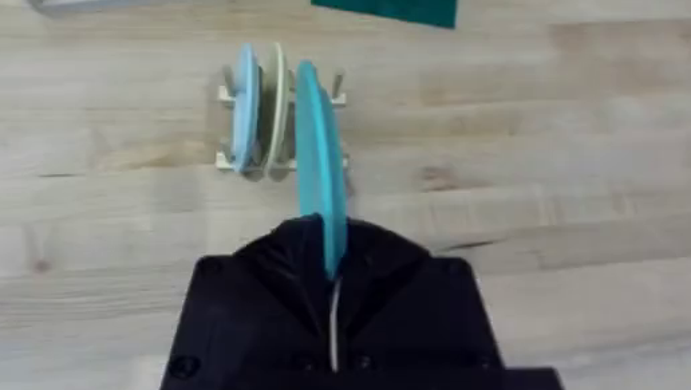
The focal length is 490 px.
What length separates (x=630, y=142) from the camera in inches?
21.51

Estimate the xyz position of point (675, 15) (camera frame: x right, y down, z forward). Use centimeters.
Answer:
(38.8, -21.2, 58.9)

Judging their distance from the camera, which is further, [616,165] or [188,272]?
[616,165]

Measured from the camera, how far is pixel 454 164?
512mm

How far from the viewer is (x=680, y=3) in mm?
594

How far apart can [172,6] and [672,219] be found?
0.575m

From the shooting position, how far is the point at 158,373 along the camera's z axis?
1.419 feet

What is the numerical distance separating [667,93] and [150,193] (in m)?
0.571

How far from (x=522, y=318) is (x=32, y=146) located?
0.502m

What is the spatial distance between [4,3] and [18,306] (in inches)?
11.85

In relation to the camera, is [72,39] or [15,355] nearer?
[15,355]

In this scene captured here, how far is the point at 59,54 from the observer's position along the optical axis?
1.558 feet

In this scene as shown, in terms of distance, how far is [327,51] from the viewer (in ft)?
1.696

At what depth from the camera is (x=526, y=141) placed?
52.9 cm

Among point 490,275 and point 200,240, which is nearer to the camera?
point 200,240

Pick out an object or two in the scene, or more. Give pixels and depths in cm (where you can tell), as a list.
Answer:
- cream-yellow plate (277, 109): 38.4 cm
- bright sky-blue plate (320, 158)

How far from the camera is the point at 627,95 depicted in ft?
1.829

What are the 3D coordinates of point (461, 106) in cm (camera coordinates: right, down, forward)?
(12.3, -9.4, 52.6)
